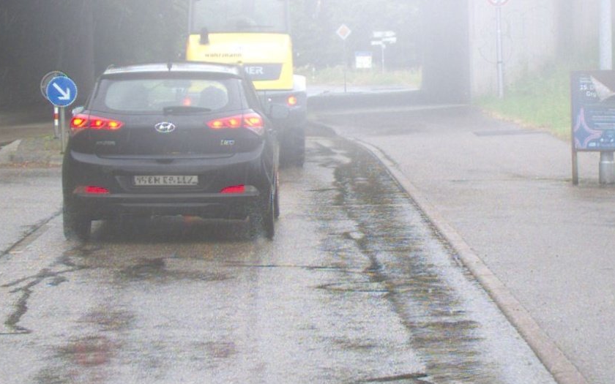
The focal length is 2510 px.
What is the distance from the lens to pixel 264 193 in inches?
766

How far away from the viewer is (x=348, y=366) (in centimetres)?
1242

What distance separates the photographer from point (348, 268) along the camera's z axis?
58.6ft

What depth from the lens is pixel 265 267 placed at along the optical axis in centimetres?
1789

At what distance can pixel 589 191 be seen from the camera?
1088 inches

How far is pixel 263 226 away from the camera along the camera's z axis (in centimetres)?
1972
